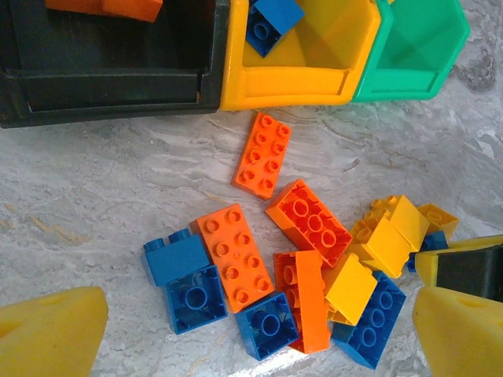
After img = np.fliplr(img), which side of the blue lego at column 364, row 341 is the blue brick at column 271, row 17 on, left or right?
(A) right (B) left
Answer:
A
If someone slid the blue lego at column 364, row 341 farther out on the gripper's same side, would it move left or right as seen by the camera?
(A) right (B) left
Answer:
A
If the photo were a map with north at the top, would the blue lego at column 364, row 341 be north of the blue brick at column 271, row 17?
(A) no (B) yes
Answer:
A
